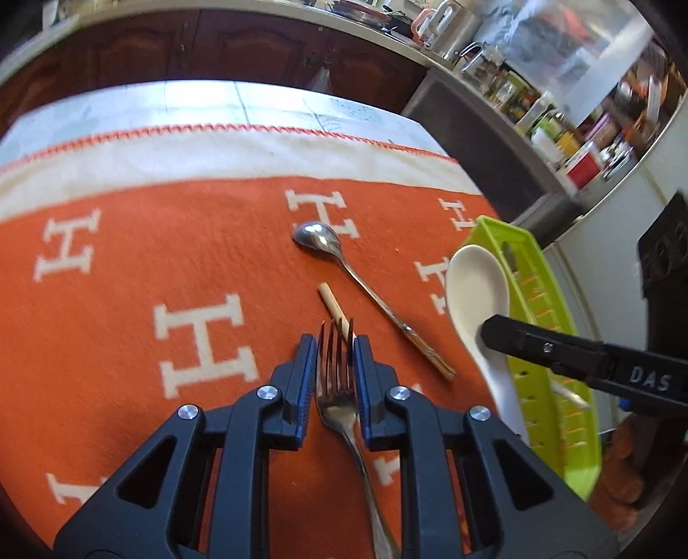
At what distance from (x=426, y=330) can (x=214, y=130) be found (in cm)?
23.2

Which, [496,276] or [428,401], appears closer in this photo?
[428,401]

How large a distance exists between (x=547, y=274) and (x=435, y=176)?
179 mm

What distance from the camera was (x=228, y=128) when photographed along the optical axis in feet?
0.64

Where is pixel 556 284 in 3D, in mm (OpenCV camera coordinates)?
(235, 14, 212)

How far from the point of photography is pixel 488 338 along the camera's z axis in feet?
0.39

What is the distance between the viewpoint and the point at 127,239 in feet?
0.38

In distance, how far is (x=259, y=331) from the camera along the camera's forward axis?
12.5 centimetres

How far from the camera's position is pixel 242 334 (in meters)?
0.12

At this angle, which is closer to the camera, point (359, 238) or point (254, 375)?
point (254, 375)

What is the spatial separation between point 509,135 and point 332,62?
55.4cm

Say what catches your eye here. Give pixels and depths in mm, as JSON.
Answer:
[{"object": "small metal spoon", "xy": [318, 239], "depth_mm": 163}, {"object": "metal fork", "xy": [338, 387], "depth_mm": 120}, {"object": "pale chopstick", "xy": [333, 305], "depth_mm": 146}]

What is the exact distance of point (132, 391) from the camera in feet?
0.27

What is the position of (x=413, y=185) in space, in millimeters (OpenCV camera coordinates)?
(80, -91, 262)

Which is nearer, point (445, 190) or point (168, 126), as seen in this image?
point (168, 126)

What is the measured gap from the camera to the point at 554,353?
0.09 metres

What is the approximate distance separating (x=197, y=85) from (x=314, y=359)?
0.33 m

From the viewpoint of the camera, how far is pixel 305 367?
0.09 meters
